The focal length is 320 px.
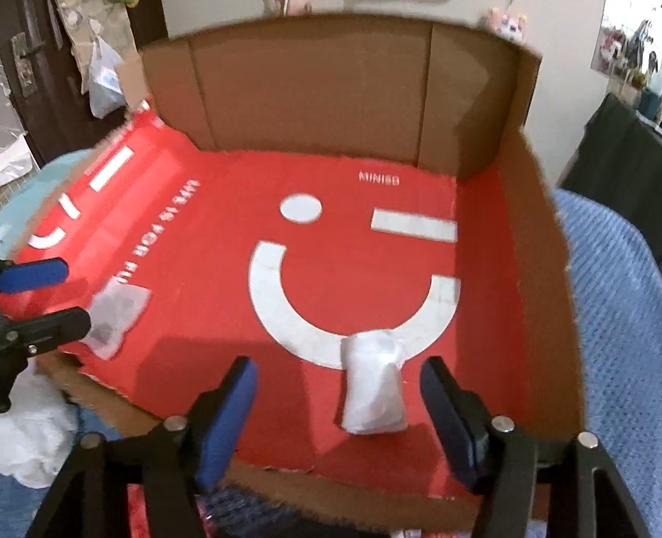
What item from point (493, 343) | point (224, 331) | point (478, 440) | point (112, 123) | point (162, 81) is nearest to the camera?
point (478, 440)

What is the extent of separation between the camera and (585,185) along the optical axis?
84.9 cm

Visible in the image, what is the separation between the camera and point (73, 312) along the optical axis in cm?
11.9

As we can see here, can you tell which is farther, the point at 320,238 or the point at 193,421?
the point at 320,238

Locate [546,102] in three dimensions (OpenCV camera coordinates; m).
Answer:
(0.761, -0.606, 0.811)

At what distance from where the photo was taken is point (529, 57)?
0.143 m

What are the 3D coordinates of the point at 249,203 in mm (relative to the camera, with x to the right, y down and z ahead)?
(-67, -54, 248)

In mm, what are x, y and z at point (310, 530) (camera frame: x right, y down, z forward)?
(-11, 122, 110)

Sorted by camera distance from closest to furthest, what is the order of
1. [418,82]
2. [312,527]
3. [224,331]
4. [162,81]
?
[312,527], [224,331], [418,82], [162,81]

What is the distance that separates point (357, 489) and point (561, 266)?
0.132 meters

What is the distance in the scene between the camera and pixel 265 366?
6.36 inches

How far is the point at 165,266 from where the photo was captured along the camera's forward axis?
210mm

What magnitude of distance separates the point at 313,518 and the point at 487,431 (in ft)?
0.330

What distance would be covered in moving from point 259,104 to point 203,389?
24.1cm

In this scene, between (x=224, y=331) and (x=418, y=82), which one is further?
(x=418, y=82)

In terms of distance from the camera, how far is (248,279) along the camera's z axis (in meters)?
0.199

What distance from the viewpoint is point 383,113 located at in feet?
0.779

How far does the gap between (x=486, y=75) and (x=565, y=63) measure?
0.998 meters

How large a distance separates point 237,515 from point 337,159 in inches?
11.09

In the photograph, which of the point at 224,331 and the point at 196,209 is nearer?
the point at 224,331

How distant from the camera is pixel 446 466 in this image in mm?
122

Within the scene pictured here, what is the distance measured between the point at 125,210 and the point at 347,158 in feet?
0.695

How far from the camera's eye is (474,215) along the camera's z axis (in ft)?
0.733
